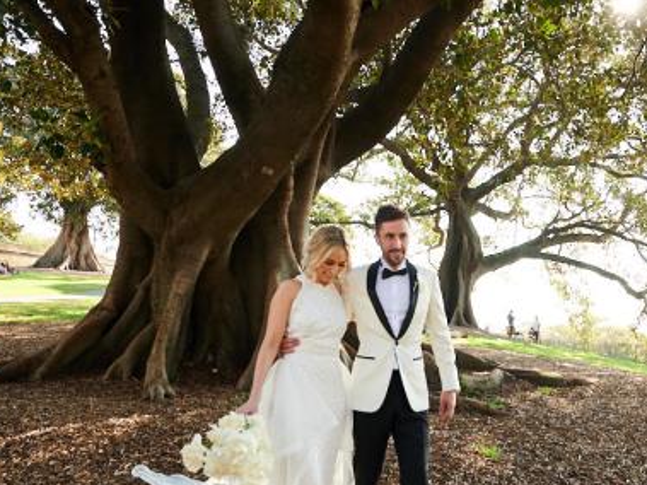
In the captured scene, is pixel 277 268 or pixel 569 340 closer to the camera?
pixel 277 268

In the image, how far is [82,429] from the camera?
5.65 meters

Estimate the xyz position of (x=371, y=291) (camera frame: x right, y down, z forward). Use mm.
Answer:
(289, 274, 3174)

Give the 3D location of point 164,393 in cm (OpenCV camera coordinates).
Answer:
(-175, 175, 687)

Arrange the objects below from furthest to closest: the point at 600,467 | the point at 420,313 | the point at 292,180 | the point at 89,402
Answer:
the point at 292,180 → the point at 89,402 → the point at 600,467 → the point at 420,313

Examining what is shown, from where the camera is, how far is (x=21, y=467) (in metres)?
4.76

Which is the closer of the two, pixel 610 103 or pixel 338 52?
pixel 338 52

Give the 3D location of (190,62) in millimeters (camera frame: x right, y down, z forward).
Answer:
(-2117, -3004, 10167)

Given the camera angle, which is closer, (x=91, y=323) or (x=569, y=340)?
(x=91, y=323)

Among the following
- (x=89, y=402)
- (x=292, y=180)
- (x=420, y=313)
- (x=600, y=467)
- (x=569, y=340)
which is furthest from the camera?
(x=569, y=340)

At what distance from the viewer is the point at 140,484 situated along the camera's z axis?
14.4 feet

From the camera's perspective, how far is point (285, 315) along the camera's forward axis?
3.19 meters

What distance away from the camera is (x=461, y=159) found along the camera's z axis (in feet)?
29.9

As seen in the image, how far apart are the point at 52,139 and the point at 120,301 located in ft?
8.92

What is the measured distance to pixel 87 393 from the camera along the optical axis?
7055mm

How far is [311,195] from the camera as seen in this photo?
8868mm

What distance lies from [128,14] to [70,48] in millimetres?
1746

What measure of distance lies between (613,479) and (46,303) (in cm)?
2178

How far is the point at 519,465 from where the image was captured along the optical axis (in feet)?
16.2

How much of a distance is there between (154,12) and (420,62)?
11.5 feet

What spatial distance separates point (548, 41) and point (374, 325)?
559 cm

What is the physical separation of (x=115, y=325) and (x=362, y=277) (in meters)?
6.09

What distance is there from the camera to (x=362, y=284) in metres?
3.21
